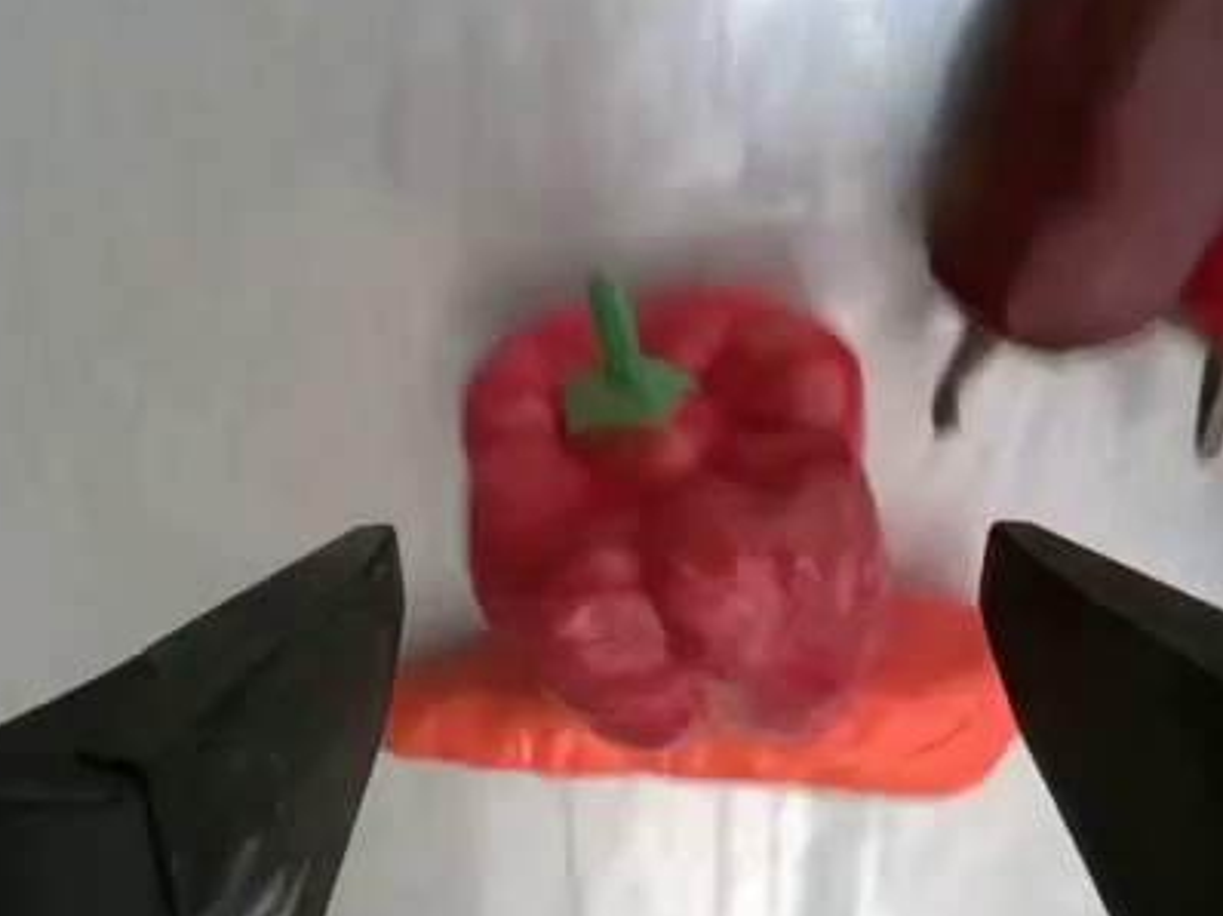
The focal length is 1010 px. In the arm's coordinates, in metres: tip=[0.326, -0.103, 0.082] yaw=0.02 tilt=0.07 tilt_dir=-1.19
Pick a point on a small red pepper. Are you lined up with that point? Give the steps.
Small red pepper: pixel (665, 508)
Where the gripper would land: (664, 415)
Gap right in the picture ~ 0.000 m
Gap up in the picture ~ -0.009 m
Picture right, in the arm's axes = (cos(yaw), sin(yaw)) = (cos(0.02), sin(0.02)) = (1.000, 0.020)
Picture up, in the arm's axes = (-sin(yaw), cos(yaw)) = (-0.020, 1.000)
Move = gap right * picture right + gap up * picture up = 0.000 * (1.000, 0.020) + (-0.009) * (-0.020, 1.000) = (0.000, -0.009) m
Target = tip + move = (0.326, -0.103) + (0.000, -0.009) = (0.326, -0.112) m
Length of the move = sqrt(0.000**2 + (-0.009)**2) = 0.009 m
Lined up (within 0.02 m)? 0.009 < 0.02, so yes
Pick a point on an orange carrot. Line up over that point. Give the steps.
Orange carrot: pixel (929, 705)
Where the gripper would land: (664, 415)
Gap right in the picture ~ 0.053 m
Gap up in the picture ~ -0.067 m
Picture right, in the arm's axes = (cos(yaw), sin(yaw)) = (cos(0.02), sin(0.02)) = (1.000, 0.020)
Picture up, in the arm's axes = (-sin(yaw), cos(yaw)) = (-0.020, 1.000)
Move = gap right * picture right + gap up * picture up = 0.053 * (1.000, 0.020) + (-0.067) * (-0.020, 1.000) = (0.054, -0.066) m
Target = tip + move = (0.326, -0.103) + (0.054, -0.066) = (0.380, -0.169) m
Length of the move = sqrt(0.054**2 + (-0.066)**2) = 0.085 m
Lined up before the move (within 0.02 m)? 0.085 >= 0.02, so no
